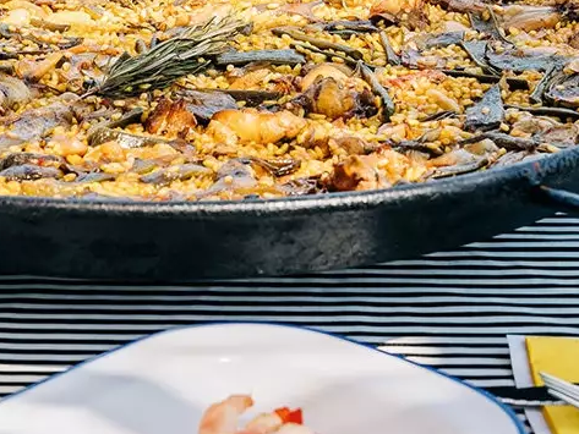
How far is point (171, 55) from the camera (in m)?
1.859
